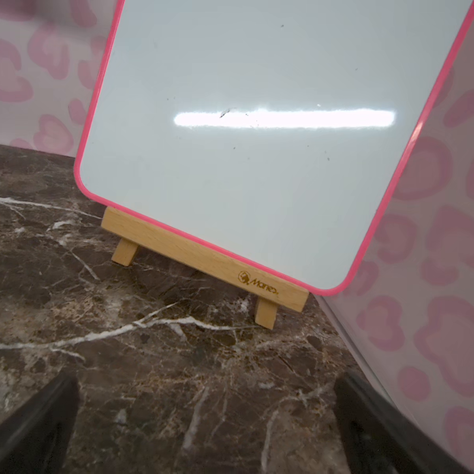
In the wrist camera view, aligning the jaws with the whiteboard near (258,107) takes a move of 4.7 centimetres to the right and 7.9 centimetres up.
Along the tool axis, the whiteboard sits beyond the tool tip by 19.3 centimetres.
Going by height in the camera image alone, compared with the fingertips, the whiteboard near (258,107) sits higher.
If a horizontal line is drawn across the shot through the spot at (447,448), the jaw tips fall above it.
